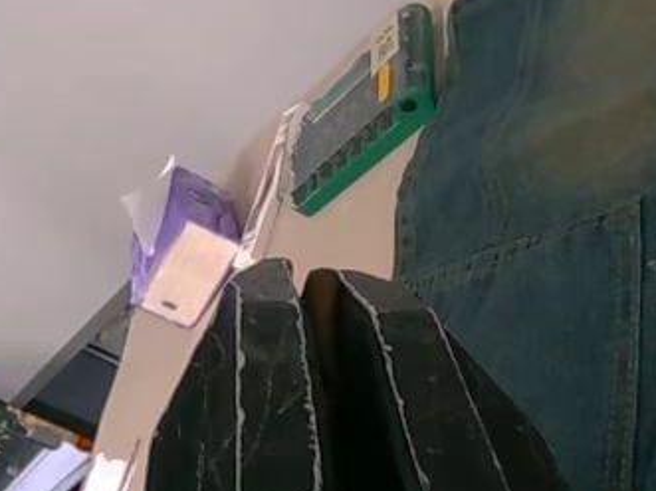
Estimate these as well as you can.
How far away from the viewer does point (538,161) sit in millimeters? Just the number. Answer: 390
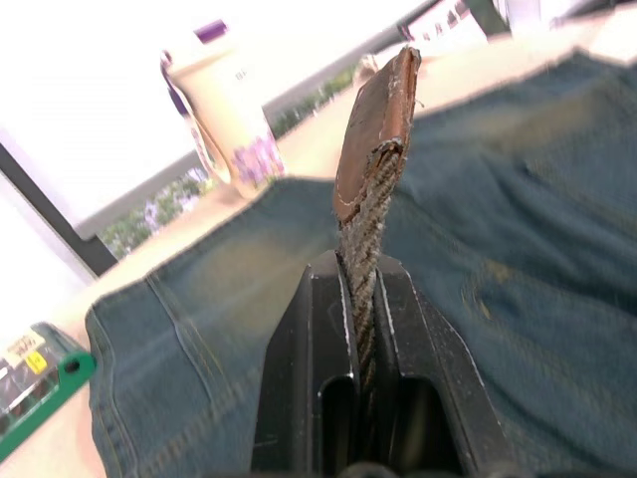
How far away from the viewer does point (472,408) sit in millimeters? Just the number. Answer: 56
